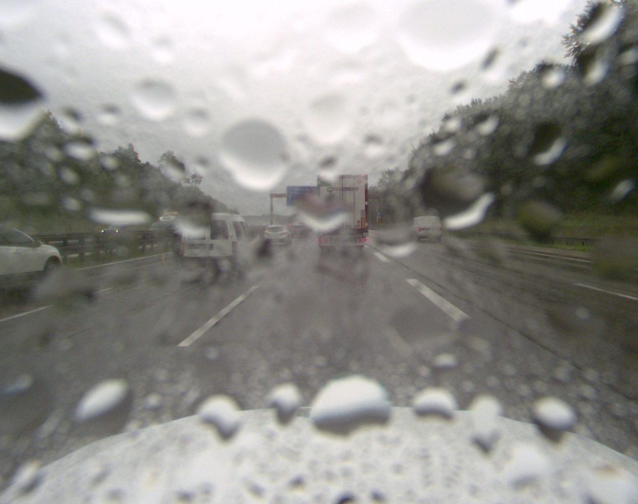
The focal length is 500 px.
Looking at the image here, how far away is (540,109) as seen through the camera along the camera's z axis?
58.2 m

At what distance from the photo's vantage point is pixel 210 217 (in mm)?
14714

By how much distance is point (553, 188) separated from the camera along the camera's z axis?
56.5 metres

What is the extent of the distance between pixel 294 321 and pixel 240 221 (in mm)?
7350

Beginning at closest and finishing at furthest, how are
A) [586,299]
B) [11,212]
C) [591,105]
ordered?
[586,299]
[591,105]
[11,212]

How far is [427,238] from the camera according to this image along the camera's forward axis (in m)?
36.8

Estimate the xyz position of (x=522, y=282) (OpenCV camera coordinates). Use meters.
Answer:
(5.10, 0.72, 12.28)

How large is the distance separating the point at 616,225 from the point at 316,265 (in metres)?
17.6

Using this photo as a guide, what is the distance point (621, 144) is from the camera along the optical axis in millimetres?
40134

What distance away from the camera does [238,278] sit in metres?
14.5

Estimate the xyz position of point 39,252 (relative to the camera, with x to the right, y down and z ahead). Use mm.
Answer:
(-6778, -13, 12275)

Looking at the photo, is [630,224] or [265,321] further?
[630,224]

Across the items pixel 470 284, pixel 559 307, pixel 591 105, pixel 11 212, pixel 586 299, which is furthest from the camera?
pixel 11 212

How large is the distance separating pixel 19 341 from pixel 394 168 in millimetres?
18033

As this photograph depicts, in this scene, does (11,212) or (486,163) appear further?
(11,212)

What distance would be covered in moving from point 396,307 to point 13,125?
8495cm

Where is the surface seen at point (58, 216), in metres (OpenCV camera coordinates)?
(-39.25, -5.46, 76.01)

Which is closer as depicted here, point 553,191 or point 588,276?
point 588,276

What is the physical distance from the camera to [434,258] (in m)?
36.7

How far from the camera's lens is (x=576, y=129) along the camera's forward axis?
44.7 metres

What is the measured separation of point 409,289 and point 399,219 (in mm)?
13974

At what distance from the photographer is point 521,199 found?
56948 millimetres

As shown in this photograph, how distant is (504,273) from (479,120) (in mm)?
67668
